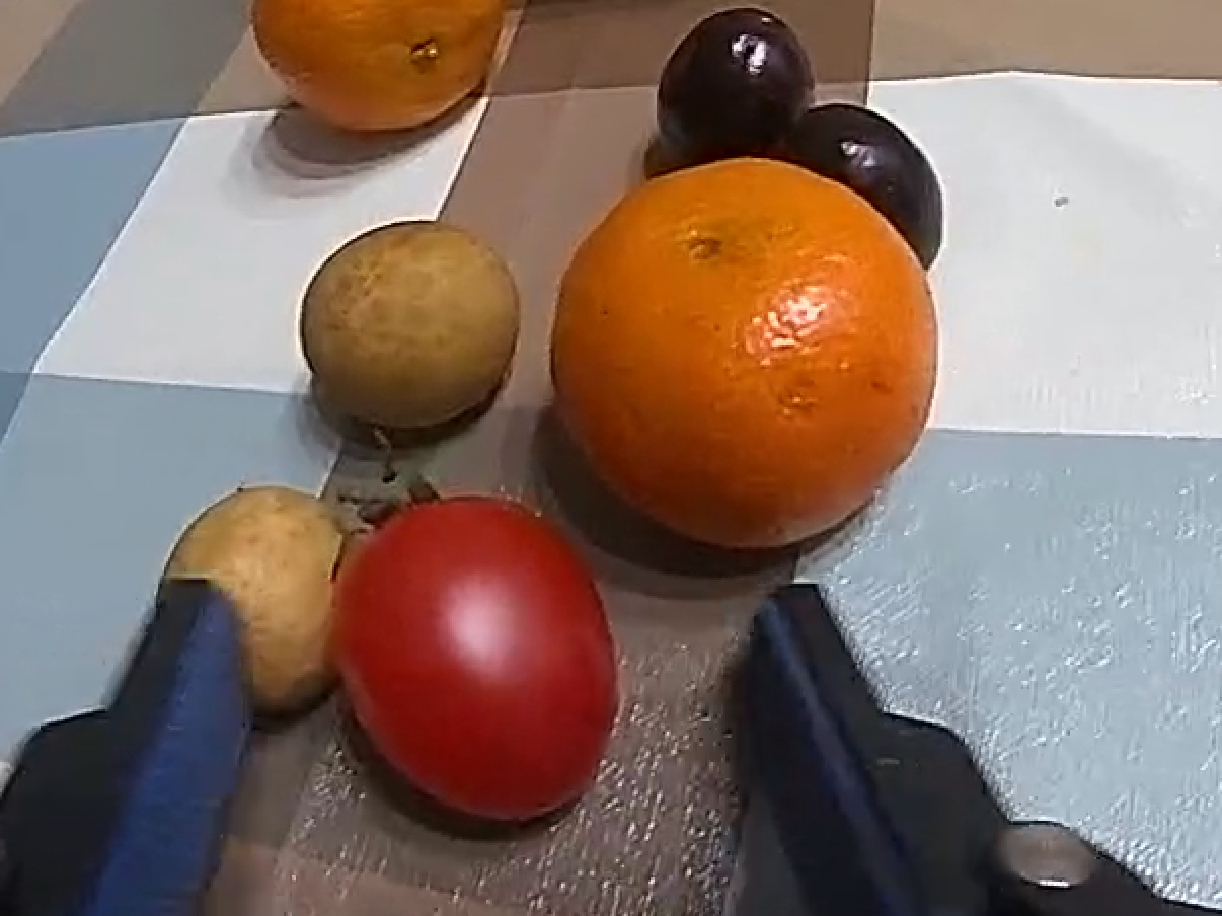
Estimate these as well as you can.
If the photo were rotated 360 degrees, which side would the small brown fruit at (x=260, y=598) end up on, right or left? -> left
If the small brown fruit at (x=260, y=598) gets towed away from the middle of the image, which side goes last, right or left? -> right
